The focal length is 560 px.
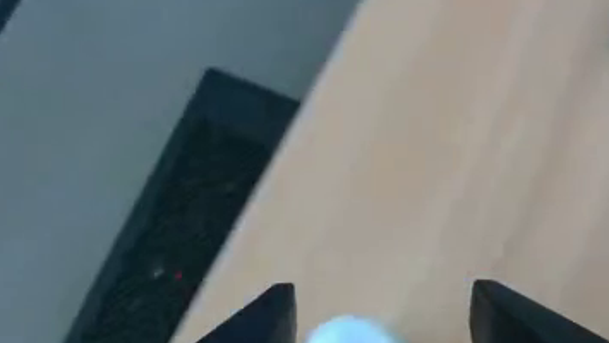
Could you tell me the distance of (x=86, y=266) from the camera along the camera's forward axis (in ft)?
4.322

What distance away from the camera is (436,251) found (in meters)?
0.200

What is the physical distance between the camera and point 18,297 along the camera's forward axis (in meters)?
1.336

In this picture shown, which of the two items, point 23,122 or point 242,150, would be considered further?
point 23,122

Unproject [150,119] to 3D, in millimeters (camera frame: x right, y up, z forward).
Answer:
(-377, 126, 1396)

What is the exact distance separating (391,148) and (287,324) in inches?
5.42

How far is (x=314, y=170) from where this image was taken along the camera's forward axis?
0.722 feet

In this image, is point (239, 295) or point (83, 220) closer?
point (239, 295)

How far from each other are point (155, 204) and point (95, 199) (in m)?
0.726

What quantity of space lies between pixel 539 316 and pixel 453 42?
6.27 inches

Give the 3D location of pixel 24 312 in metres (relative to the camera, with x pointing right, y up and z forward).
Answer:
(-0.660, -0.336, 1.319)

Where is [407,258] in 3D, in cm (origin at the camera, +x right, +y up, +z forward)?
(3.8, -3.2, 20.2)

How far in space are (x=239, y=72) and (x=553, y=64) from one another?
3.954 ft

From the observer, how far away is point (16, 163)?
145.1cm

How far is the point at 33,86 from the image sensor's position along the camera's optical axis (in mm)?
1510

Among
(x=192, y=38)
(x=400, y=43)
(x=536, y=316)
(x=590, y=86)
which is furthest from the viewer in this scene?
(x=192, y=38)

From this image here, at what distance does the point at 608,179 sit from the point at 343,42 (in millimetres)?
115

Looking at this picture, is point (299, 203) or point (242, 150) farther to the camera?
point (242, 150)

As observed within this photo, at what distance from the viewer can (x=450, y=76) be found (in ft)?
0.720

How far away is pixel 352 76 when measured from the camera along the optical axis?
0.228m

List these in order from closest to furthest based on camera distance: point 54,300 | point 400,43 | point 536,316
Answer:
1. point 536,316
2. point 400,43
3. point 54,300

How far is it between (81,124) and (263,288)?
1353 millimetres

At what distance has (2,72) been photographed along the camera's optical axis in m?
1.548
